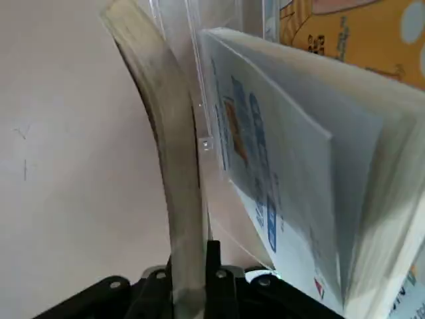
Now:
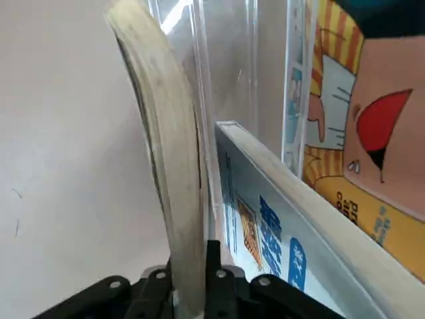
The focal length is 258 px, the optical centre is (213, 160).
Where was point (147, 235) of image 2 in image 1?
[148, 172]
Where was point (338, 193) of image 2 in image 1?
[309, 38]
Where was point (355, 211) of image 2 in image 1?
[322, 43]
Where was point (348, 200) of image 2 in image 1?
[316, 37]
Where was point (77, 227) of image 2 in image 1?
[80, 167]
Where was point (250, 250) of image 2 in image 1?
[239, 149]
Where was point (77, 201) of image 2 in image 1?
[78, 139]
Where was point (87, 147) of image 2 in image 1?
[82, 81]
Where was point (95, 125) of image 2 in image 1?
[87, 55]
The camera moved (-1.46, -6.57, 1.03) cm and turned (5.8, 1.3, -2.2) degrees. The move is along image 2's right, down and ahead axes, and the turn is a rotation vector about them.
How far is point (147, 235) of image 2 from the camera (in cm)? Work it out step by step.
Same point in image 1: (148, 172)
Lens distortion: small
Corrected for the turn = (148, 172) rotated by (-5.8, -1.3, 2.2) degrees = (140, 196)
Disparity in y = 196 - 235 = -39 px
Pixels from centre = 196 - 160 = 36 px
Depth = (focal length * move down - pixels from centre * move ahead) / disparity = (258 * (-6.57) - 36 * 1.03) / (-39) = (-1695.06 - 37.08) / (-39) = -1732.14 / (-39) = 44.4 cm
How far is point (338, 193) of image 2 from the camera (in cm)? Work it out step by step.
Same point in image 1: (309, 38)
Lens distortion: small
Corrected for the turn = (309, 38) rotated by (-5.8, -1.3, 2.2) degrees = (303, 73)
Disparity in y = 73 - 193 = -120 px
Pixels from centre = 73 - 160 = -87 px
Depth = (focal length * move down - pixels from centre * move ahead) / disparity = (258 * (-6.57) - (-87) * 1.03) / (-120) = (-1695.06 - (-89.61)) / (-120) = -1605.45 / (-120) = 13.4 cm
